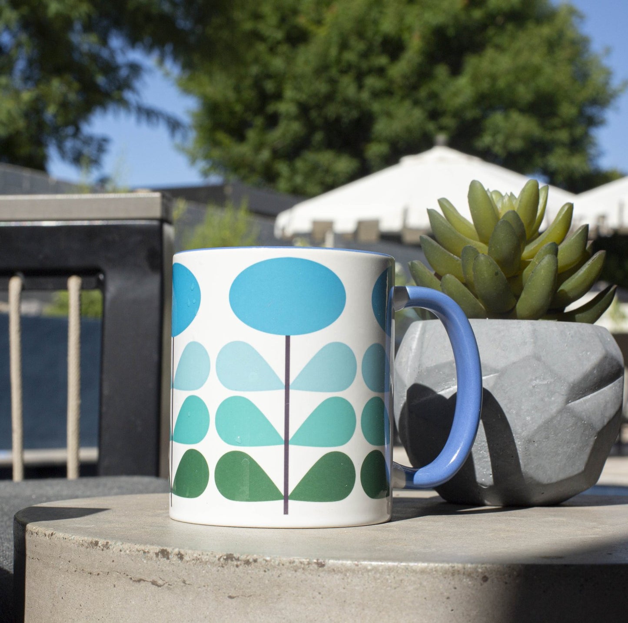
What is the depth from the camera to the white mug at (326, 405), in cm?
54.1
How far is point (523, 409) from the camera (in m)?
0.608
